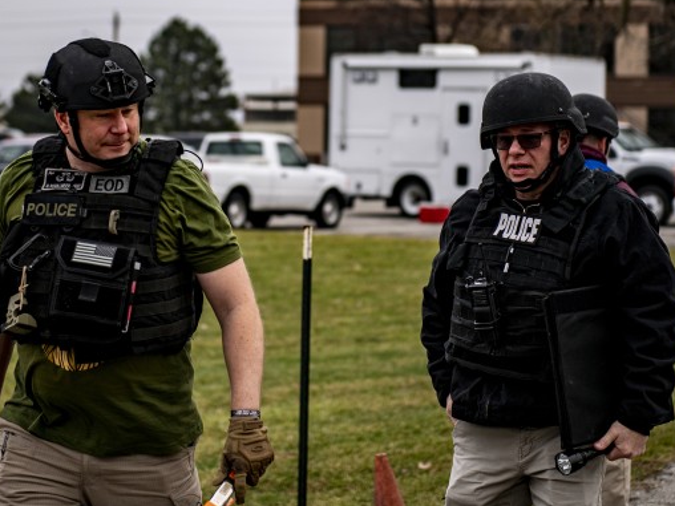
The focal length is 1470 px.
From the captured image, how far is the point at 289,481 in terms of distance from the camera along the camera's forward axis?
25.6 ft

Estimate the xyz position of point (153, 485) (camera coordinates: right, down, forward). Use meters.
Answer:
(-0.49, 0.62, 3.92)

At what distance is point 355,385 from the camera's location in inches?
413

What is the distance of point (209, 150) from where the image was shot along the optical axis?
2568 cm

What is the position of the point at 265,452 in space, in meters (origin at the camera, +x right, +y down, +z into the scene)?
(-0.19, 0.52, 3.86)

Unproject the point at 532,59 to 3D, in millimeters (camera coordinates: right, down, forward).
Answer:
(3534, -3522, 26726)

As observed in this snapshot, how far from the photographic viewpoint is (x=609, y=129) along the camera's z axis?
5.83 meters

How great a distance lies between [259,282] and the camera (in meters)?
16.4

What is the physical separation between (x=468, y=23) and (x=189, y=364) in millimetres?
50889

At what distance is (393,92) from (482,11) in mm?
26080

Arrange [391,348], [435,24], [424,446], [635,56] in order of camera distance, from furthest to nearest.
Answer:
[635,56] → [435,24] → [391,348] → [424,446]

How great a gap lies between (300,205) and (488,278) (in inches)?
828

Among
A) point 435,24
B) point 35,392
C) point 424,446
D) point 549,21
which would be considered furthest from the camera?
point 435,24

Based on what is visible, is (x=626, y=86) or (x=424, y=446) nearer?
(x=424, y=446)

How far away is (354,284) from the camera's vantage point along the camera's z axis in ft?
53.0

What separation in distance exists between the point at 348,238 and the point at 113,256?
17.2 m

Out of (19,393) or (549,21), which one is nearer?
(19,393)

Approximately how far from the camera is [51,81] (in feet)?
12.8

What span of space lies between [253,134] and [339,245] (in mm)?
5988

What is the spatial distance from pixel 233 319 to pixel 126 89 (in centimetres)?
67

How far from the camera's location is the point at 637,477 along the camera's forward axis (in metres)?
7.29

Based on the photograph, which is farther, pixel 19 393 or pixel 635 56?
pixel 635 56

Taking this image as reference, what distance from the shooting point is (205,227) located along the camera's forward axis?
12.7 feet
